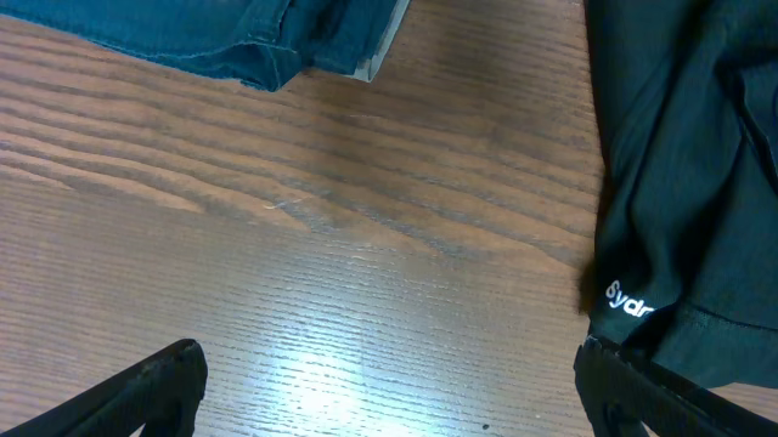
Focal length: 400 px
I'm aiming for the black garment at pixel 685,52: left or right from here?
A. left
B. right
B. right
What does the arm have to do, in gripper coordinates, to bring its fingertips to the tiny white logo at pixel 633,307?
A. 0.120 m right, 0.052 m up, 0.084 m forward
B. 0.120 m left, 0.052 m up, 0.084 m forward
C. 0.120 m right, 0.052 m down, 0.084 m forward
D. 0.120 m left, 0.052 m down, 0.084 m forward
C. 0.120 m right, 0.052 m down, 0.084 m forward
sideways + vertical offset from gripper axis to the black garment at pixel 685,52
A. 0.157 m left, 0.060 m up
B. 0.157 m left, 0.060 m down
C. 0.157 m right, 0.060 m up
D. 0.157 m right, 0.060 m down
C. 0.157 m right, 0.060 m up
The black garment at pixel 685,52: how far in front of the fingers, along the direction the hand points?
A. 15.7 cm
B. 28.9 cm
A. 15.7 cm
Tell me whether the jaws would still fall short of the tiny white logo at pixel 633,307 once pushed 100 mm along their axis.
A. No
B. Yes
A. No
